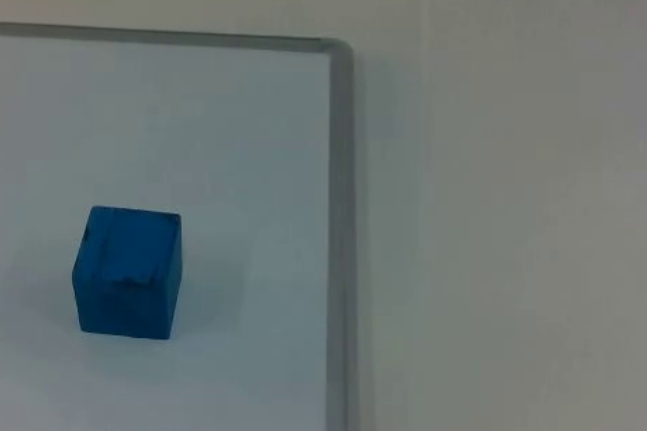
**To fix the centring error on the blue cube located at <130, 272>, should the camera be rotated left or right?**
left

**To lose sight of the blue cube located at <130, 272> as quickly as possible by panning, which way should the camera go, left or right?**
right

